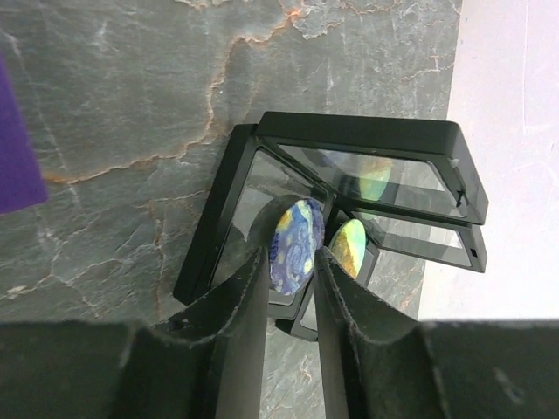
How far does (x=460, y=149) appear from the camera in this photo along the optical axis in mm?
97

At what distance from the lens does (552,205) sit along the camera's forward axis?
319mm

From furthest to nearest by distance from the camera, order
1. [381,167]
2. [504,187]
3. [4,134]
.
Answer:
[504,187], [381,167], [4,134]

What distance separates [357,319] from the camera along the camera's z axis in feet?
0.253

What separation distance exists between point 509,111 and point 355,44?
211 mm

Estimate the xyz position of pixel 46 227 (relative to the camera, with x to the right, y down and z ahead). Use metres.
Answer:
(-0.060, 0.005, 0.100)

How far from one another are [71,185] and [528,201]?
361 mm

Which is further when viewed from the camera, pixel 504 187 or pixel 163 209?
pixel 504 187

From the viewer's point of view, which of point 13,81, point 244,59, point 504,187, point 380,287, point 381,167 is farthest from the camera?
point 504,187

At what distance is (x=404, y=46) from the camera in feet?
0.799

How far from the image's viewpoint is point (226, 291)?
9.7 centimetres

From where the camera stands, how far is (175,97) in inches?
4.81

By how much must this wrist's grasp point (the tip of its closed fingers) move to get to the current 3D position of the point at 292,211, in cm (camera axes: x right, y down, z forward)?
(0.1, -1.6, 0.4)

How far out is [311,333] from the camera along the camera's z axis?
0.200 metres

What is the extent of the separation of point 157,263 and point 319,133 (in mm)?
69

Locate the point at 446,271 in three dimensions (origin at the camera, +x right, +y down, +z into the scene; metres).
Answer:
(0.175, 0.064, 0.386)

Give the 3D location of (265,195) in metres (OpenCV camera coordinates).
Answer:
(-0.005, -0.006, 0.151)

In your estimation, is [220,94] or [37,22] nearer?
[37,22]

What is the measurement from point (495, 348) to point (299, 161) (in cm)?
12.0

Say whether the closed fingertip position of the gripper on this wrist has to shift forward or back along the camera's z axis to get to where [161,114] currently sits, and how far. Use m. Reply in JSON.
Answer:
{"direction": "back", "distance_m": 0.030}

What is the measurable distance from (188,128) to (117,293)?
58 millimetres

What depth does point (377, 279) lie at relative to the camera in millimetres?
281

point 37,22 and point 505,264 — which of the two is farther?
point 505,264

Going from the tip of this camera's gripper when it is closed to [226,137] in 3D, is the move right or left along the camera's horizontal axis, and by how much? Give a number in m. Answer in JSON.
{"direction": "left", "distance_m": 0.024}

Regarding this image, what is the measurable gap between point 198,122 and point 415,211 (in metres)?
0.096

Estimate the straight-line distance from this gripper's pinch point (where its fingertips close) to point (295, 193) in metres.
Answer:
0.029

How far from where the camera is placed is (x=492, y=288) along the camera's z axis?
14.26 inches
